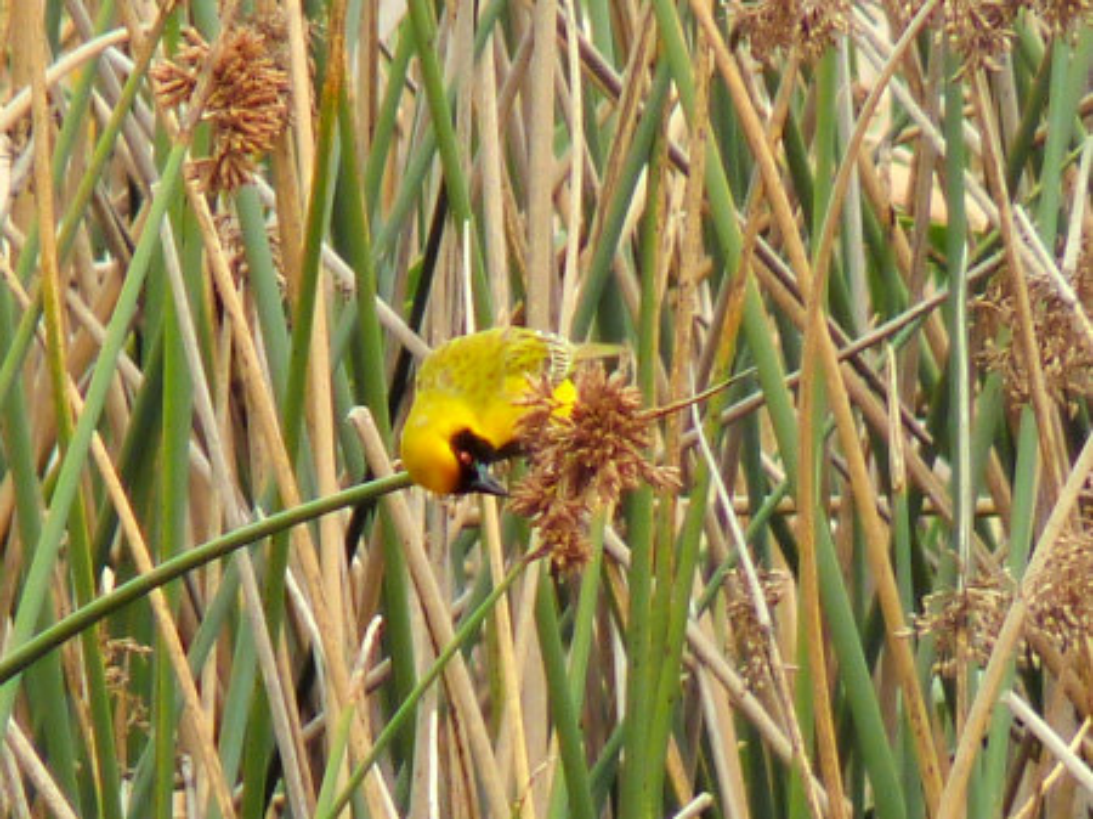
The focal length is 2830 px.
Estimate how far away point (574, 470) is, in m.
1.304
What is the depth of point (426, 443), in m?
1.474
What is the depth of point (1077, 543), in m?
1.580
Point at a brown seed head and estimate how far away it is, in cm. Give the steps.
Pixel: (581, 458)
Edges: (550, 552), (613, 373)
Span in the image = sqrt((613 - 550)^2 + (552 - 373)^2) = 190 px
Real span ≈ 8.8 cm
Distance from the camera = focal length * real span / span in the image = 2830 * 8.8 / 190 = 131.1 cm
